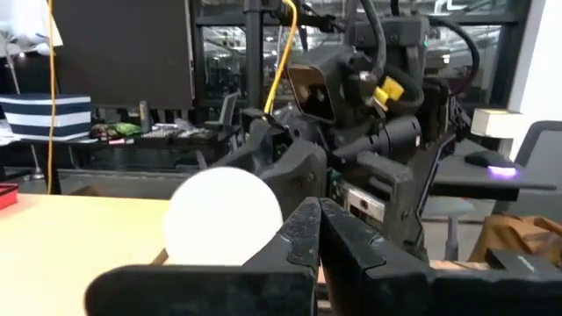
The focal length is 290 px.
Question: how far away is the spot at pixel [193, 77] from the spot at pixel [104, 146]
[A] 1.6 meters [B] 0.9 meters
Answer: [A] 1.6 meters

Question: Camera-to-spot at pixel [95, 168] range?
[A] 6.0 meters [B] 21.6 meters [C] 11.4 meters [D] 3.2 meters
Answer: [D] 3.2 meters

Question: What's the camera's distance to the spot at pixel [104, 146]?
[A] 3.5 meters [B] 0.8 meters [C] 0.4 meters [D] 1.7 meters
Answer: [D] 1.7 meters

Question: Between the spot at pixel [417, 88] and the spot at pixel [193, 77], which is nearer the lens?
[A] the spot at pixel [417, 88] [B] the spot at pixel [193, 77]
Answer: [A] the spot at pixel [417, 88]

